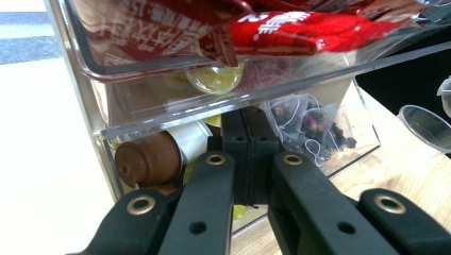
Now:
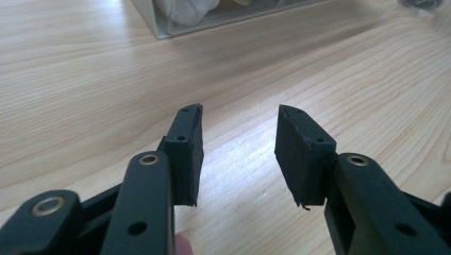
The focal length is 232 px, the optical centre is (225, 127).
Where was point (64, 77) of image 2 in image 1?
out of view
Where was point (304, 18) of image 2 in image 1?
hidden
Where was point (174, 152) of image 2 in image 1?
on the gripper
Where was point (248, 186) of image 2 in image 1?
out of view
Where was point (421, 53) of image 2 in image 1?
hidden
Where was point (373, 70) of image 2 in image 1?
out of view
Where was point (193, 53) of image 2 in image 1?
out of view
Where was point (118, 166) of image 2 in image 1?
out of view
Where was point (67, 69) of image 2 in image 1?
out of view
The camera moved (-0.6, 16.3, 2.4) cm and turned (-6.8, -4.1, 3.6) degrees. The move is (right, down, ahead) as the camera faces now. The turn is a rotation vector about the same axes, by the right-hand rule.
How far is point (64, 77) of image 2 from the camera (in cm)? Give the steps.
Match in image 1: out of view, so can't triangulate
Estimated depth ≈ 16.6 cm
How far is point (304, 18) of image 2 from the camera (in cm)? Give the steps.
Match in image 1: hidden, so can't triangulate
Estimated depth ≈ 24.7 cm
